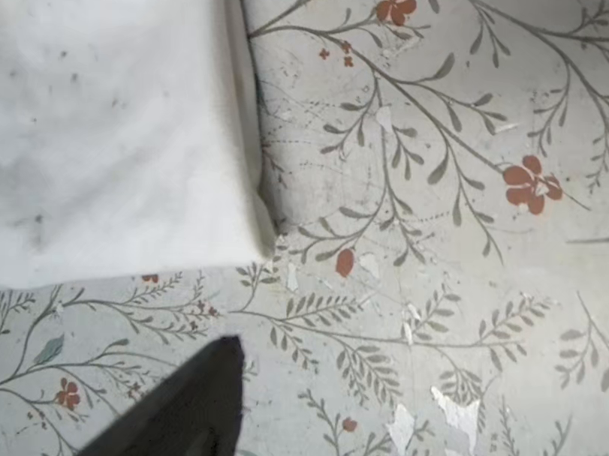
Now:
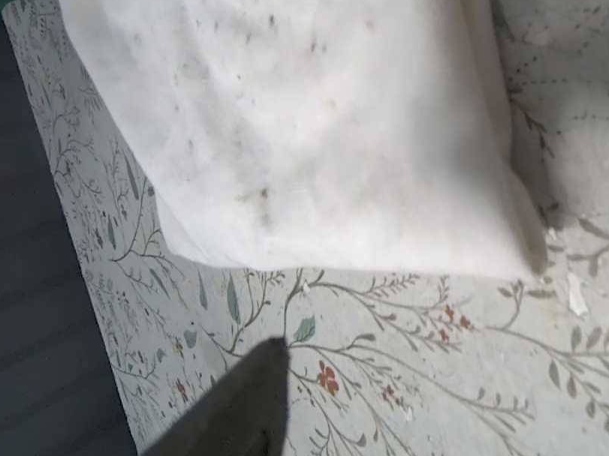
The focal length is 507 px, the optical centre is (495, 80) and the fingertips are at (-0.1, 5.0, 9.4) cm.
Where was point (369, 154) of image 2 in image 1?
[147, 185]
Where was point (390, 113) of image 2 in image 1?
[171, 155]
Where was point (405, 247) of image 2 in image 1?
[173, 251]
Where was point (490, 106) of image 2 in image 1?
[248, 154]
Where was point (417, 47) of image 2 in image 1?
[201, 113]
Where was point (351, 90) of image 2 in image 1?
[140, 138]
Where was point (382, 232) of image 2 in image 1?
[153, 241]
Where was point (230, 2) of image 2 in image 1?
[33, 57]
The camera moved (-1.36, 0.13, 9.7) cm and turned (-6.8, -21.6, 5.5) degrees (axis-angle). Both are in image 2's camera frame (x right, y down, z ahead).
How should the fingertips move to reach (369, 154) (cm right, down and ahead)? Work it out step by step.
Same point in image 1: (147, 185)
Lens distortion: small, but non-square pixels can throw off triangulation
Estimated depth ≈ 14.0 cm
Right of the camera = (x - centre x) × depth / focal length = (369 - 495) × 14.0 / 507 = -3.5 cm
Down from the camera = (y - centre y) × depth / focal length = (154 - 80) × 14.0 / 507 = 2.0 cm
From the fingertips = (right, down, depth) - fingertips = (-3.5, 2.0, 14.0) - (-0.1, 5.0, 9.4) = (-3.4, -3.0, 4.6) cm
Would closing now pinch that exact spot? no
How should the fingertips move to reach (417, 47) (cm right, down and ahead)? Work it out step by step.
Same point in image 1: (201, 113)
Lens distortion: small, but non-square pixels can throw off triangulation
Estimated depth ≈ 11.8 cm
Right of the camera = (x - centre x) × depth / focal length = (417 - 495) × 11.8 / 507 = -1.8 cm
Down from the camera = (y - centre y) × depth / focal length = (47 - 80) × 11.8 / 507 = -0.8 cm
From the fingertips = (right, down, depth) - fingertips = (-1.8, -0.8, 11.8) - (-0.1, 5.0, 9.4) = (-1.7, -5.8, 2.4) cm
Would closing now pinch that exact spot? no
